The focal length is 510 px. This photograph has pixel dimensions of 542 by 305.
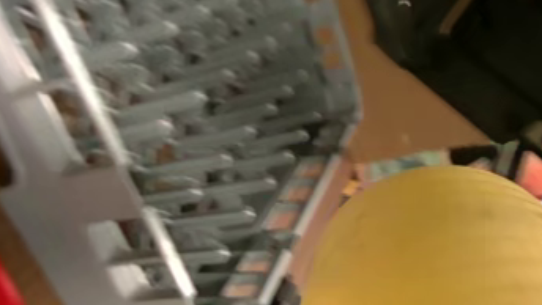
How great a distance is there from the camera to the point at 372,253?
0.305 feet

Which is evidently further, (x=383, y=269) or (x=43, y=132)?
(x=43, y=132)

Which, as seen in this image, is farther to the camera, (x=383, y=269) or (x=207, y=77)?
(x=207, y=77)

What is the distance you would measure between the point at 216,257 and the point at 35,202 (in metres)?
0.181

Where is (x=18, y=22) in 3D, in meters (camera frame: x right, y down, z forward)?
(-0.129, -0.066, 0.269)

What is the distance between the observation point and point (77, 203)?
11.85 inches

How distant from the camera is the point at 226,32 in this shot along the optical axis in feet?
1.926

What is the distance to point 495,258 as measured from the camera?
0.259 ft

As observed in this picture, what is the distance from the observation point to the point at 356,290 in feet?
0.279

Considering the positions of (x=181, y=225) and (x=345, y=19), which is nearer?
(x=181, y=225)

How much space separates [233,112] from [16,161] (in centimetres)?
28.2

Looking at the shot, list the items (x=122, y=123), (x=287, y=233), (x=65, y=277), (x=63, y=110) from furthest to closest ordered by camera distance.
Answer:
(x=287, y=233) > (x=122, y=123) > (x=65, y=277) > (x=63, y=110)

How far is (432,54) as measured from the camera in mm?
203

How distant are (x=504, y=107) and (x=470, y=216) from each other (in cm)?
11.3

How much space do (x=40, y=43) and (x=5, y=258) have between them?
0.138 meters

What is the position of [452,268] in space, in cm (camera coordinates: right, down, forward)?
(2.9, 1.8, 7.9)

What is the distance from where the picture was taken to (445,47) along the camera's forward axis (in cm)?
20.1

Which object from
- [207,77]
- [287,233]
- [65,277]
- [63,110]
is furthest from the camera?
[207,77]

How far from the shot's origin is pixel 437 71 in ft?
0.666

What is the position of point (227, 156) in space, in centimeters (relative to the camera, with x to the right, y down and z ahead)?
(-4.3, 0.5, 52.1)

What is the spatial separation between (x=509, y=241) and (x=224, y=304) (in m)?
0.328

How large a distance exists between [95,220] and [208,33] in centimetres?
30.0

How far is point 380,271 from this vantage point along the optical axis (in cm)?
8.6
